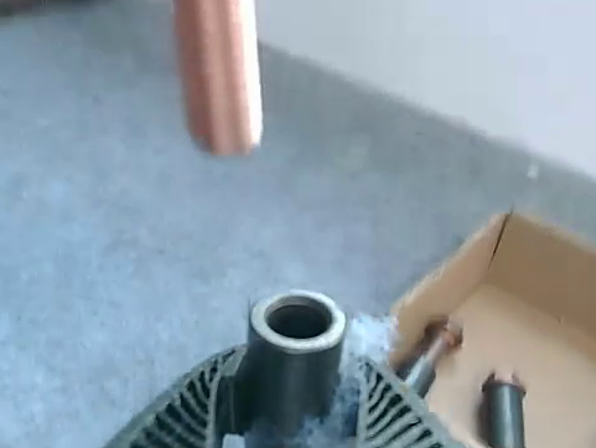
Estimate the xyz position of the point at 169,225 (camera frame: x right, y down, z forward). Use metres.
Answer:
(-0.084, 0.001, 0.370)

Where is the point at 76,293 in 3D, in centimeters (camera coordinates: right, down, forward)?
(-12.3, 3.9, 31.5)

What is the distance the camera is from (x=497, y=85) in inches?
17.92

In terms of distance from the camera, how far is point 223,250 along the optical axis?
1.157ft

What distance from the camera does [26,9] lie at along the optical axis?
698mm

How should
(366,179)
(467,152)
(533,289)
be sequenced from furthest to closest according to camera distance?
1. (467,152)
2. (366,179)
3. (533,289)

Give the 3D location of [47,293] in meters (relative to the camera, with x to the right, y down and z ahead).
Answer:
(-0.138, 0.039, 0.314)

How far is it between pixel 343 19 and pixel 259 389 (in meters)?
0.478

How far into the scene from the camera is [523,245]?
1.003 feet

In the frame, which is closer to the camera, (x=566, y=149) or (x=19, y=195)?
(x=19, y=195)

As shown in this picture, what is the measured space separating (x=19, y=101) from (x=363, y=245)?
0.335 meters

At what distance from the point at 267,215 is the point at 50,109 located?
0.233m

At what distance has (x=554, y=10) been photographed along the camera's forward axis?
1.324 ft

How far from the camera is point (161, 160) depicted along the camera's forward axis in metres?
0.435

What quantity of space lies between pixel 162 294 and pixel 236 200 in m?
0.103

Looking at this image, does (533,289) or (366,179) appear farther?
(366,179)

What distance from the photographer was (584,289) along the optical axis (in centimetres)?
29.0

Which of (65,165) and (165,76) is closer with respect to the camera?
(65,165)

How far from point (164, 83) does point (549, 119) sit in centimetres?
34.5

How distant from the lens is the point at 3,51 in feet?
1.925

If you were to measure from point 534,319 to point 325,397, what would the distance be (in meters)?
0.241

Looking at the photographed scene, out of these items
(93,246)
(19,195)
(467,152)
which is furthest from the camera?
(467,152)

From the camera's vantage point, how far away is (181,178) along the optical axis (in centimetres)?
41.7
